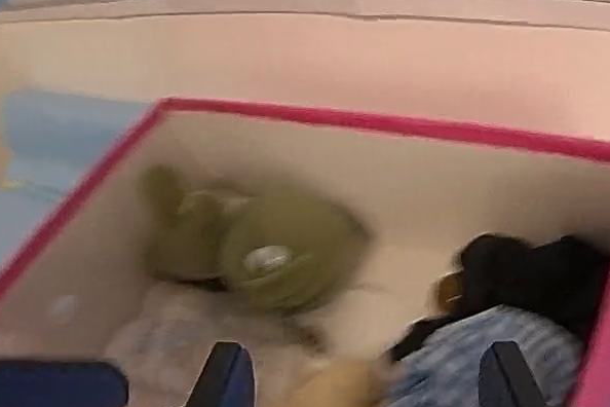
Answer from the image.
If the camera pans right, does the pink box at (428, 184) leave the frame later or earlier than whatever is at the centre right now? later
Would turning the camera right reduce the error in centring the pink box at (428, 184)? yes
